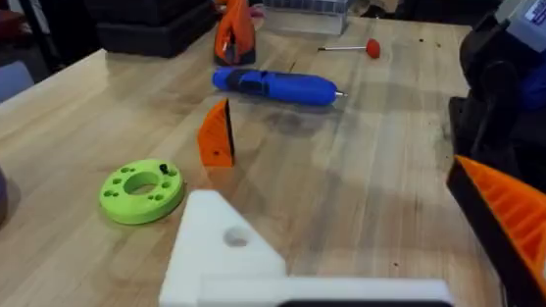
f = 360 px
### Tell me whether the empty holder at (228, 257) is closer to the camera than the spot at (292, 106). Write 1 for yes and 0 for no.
1

